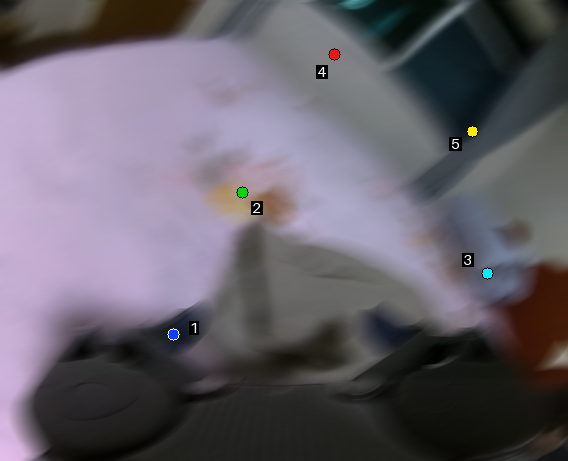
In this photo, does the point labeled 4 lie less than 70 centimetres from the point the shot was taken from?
No
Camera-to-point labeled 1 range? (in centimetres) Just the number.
10.3
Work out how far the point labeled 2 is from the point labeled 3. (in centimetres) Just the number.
120.8
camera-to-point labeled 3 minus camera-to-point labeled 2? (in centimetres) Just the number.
66.4
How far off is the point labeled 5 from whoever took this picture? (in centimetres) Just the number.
146.4
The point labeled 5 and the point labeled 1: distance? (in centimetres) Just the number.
216.0
